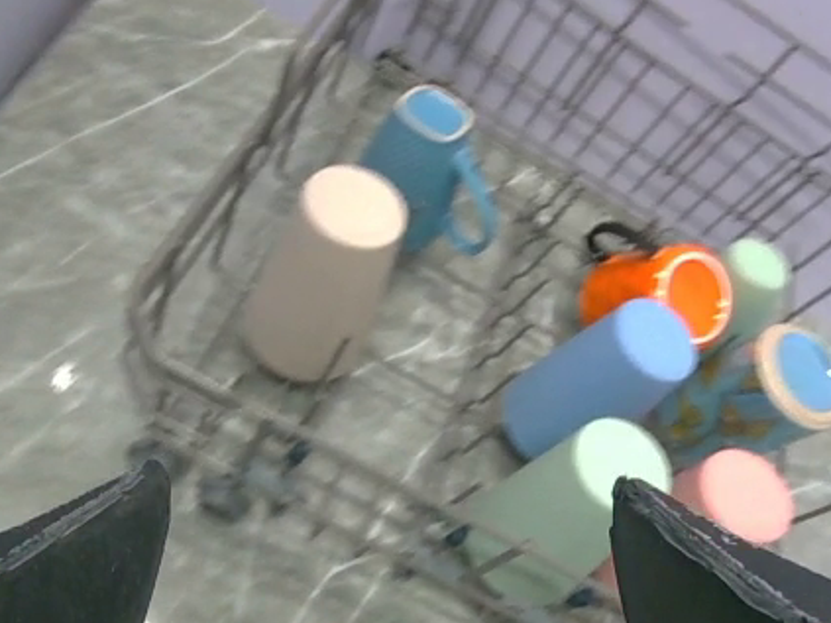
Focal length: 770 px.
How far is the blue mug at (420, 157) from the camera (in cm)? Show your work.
Physical size: about 10.6 cm
Opposite edges: (405, 93), (440, 234)
Apparent size = sqrt((440 - 405)^2 + (234 - 93)^2) = 145 px
Depth = focal length * physical size / apparent size = 770 * 10.6 / 145 = 56.3 cm
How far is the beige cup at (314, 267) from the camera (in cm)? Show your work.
Physical size: about 6.9 cm
Opposite edges: (274, 247), (380, 300)
Apparent size = sqrt((380 - 274)^2 + (300 - 247)^2) = 119 px
Depth = focal length * physical size / apparent size = 770 * 6.9 / 119 = 44.6 cm
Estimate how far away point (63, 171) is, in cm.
55.9
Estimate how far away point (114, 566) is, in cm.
12.4
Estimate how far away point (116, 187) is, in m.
0.57
